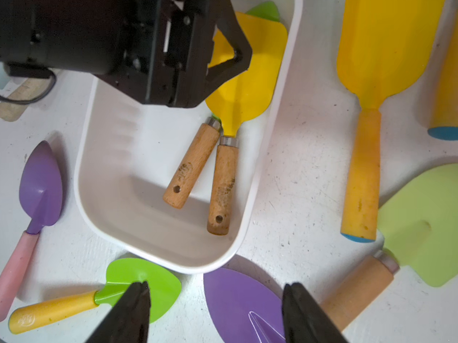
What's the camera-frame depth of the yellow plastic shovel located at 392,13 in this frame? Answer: approx. 20.7 centimeters
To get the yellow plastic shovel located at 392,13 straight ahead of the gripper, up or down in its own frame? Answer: up
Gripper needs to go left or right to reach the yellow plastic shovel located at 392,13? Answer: right
